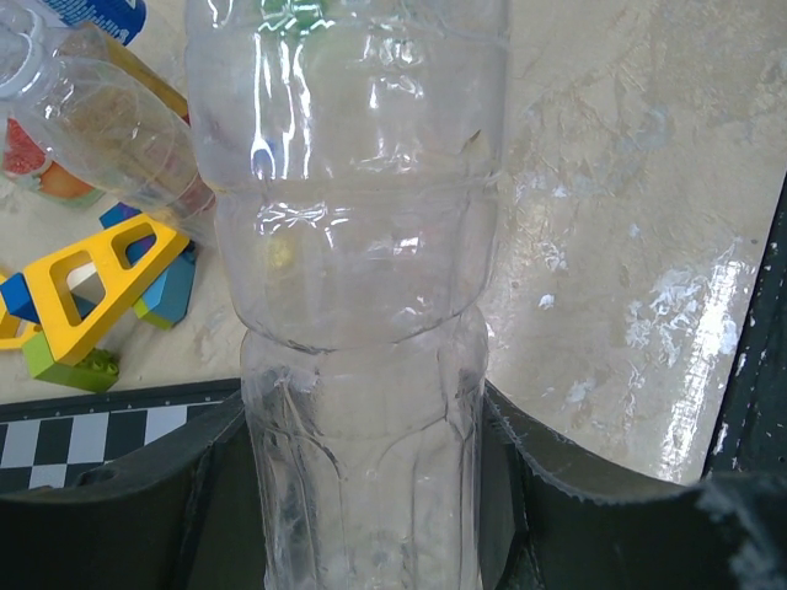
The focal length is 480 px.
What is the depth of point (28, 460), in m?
0.374
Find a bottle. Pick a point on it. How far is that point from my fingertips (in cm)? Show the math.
Where the fingertips would meet: at (374, 378), depth ≈ 14.8 cm
Bottle: at (89, 113), depth ≈ 23.9 cm
Ahead = object depth − fingertip depth = 23.9 − 14.8 = 9.1 cm
Right of the fingertips ≈ -14.9 cm
Down from the fingertips ≈ -11.8 cm
Distance = √(ahead² + right² + down²) = √(9.1² + (-14.9)² + (-11.8)²) = 21.1 cm
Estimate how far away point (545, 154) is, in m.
0.335
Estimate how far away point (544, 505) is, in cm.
6.2
